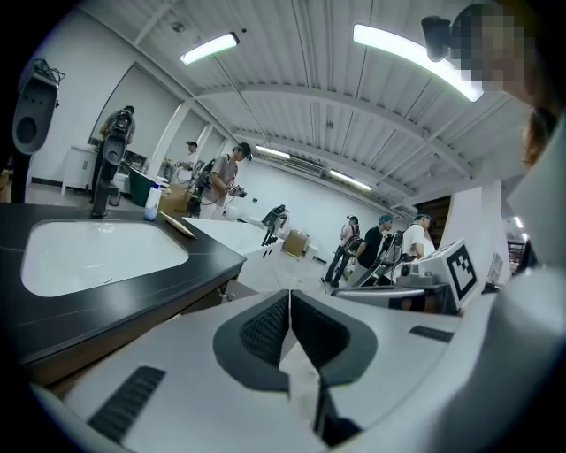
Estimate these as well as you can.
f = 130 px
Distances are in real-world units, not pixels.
the spot at (217, 192) → the spot at (309, 195) length	341 cm
the spot at (282, 177) distance to camera	468 cm
the spot at (217, 192) camera depth	157 cm
the spot at (195, 141) distance to camera	303 cm
